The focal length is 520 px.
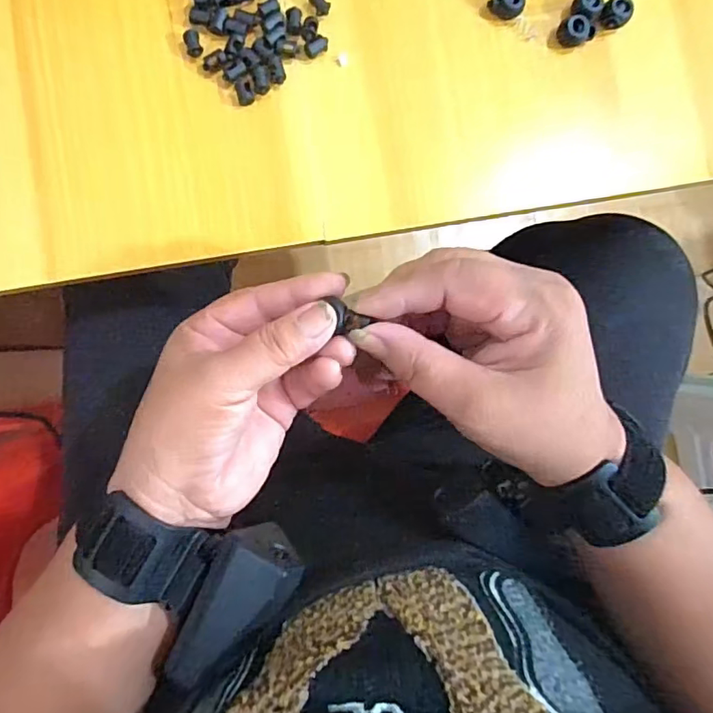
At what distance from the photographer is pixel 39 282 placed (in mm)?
289

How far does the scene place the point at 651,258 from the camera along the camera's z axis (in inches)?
17.01

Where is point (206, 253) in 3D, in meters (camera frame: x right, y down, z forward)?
(-0.092, -0.063, 0.306)

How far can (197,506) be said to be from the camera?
22.9 cm

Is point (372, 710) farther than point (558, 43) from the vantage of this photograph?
No

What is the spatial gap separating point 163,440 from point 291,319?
7.3cm

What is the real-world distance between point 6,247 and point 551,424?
0.997 ft

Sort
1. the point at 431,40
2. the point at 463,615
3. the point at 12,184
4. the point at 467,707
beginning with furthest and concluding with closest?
the point at 431,40
the point at 12,184
the point at 463,615
the point at 467,707

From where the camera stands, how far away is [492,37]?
327mm

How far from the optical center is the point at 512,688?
21.6 cm

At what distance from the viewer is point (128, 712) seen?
23.2cm

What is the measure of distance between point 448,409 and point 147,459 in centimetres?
12.6

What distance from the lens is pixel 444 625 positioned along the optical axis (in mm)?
236

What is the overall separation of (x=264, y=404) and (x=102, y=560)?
94 mm

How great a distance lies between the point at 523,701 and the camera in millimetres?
213

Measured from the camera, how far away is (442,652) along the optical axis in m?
0.220

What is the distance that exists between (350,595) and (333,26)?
12.53 inches

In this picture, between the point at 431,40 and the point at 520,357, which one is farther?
the point at 431,40

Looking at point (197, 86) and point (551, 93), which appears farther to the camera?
point (551, 93)

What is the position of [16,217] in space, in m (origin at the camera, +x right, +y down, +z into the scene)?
(-0.202, -0.083, 0.286)

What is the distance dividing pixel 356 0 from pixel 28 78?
0.208m

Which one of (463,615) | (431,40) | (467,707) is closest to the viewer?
(467,707)

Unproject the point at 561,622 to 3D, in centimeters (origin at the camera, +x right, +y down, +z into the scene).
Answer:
(9.3, 12.2, 26.6)
